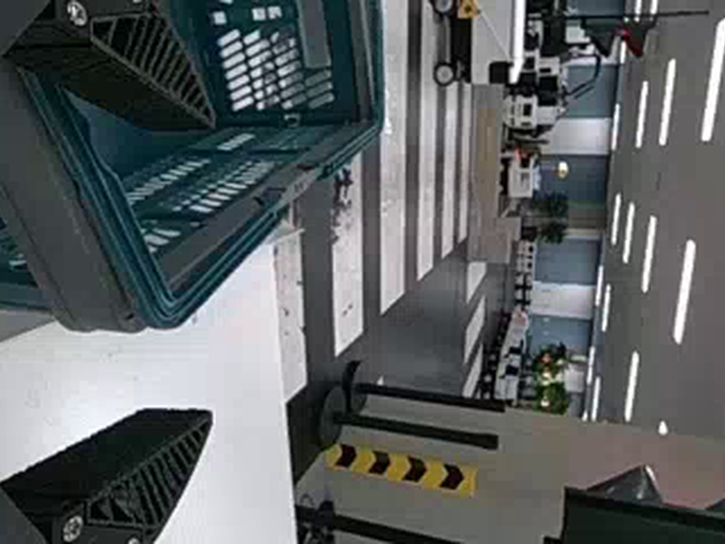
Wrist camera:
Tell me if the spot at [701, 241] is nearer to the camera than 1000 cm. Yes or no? yes
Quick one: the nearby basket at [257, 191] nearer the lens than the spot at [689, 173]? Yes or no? yes
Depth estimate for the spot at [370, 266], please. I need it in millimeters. I'd say 3053 mm.
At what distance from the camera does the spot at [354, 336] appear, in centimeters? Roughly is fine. Roughly 291 cm.
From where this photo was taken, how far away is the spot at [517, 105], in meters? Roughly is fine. About 8.30 m from the camera.
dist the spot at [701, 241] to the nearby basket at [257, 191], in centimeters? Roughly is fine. Looks like 617 cm.
